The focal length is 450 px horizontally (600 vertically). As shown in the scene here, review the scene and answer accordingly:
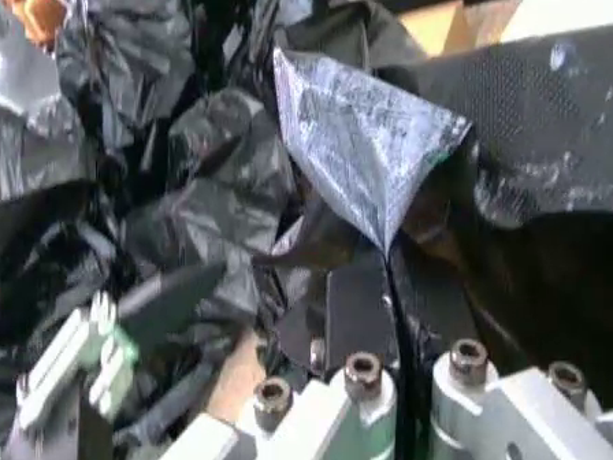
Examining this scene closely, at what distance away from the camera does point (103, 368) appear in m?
0.24

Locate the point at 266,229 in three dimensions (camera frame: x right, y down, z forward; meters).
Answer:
(-0.062, 0.000, 0.709)

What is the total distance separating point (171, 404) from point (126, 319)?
1.642ft

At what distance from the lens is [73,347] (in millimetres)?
227

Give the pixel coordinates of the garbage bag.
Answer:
[364, 143]

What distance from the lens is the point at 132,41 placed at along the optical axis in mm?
899

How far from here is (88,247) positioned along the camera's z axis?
0.79 meters

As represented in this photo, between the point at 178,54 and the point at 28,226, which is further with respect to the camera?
the point at 178,54

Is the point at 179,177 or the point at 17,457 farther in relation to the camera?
the point at 179,177

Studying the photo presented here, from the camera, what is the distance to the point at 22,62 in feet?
4.72

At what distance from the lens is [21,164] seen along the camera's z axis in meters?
0.73

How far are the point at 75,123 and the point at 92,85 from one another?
0.06 metres

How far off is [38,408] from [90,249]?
0.64 meters

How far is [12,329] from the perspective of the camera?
75.2 cm

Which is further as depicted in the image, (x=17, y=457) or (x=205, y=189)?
(x=205, y=189)

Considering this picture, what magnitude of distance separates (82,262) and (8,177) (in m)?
0.15

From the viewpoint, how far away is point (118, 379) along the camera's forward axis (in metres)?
0.24

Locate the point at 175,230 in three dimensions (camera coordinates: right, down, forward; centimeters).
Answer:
(-21.3, 0.2, 74.6)
